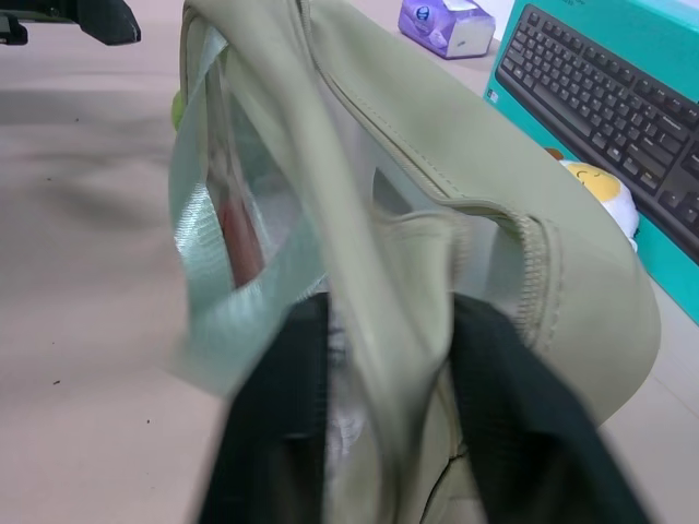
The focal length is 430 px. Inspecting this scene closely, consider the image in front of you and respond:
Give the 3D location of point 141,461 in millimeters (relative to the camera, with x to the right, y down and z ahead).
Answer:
(-93, 94, 201)

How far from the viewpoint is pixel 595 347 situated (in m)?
0.093

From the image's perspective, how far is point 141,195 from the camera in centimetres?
32.9

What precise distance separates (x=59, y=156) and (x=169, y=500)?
28.8cm

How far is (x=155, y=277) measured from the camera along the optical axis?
277mm

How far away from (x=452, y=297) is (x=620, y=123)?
37.4 cm

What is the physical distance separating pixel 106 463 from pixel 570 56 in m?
0.493

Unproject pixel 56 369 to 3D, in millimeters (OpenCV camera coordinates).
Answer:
(-148, 57, 225)

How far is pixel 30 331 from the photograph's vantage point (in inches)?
9.34

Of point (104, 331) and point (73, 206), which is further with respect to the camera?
point (73, 206)

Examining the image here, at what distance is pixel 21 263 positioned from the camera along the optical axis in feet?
0.878

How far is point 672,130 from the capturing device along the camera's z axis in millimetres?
329

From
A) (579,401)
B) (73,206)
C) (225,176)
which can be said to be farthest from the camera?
(73,206)

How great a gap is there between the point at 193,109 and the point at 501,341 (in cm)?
16.3

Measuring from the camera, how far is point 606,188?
0.349 m

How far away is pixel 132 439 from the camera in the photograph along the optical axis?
0.207 m

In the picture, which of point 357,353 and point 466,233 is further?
point 466,233

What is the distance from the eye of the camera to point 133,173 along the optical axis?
34.7 cm

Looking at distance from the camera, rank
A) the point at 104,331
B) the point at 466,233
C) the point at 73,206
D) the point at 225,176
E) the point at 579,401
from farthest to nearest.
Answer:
the point at 73,206
the point at 104,331
the point at 225,176
the point at 466,233
the point at 579,401

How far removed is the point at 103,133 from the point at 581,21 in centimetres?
45.0

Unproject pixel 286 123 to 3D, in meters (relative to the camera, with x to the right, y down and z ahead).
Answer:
(-0.014, -0.036, 0.115)

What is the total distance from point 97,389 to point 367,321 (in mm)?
200

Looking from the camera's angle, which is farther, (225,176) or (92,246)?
(92,246)
